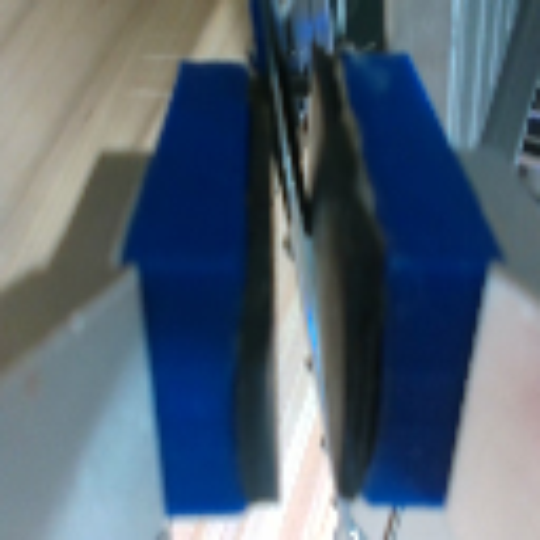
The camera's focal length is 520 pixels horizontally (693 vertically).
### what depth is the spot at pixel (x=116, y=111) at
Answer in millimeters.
Its depth is about 184 millimeters.

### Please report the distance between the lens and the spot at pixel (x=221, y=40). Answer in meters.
It's 0.217 meters away.

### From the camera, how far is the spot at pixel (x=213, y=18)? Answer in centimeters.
21.2 centimeters, roughly.

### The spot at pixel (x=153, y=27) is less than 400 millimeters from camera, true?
Yes.

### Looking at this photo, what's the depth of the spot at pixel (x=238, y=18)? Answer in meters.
The camera is 0.224 meters from the spot at pixel (x=238, y=18).

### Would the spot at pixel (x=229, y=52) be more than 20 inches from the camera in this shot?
No.

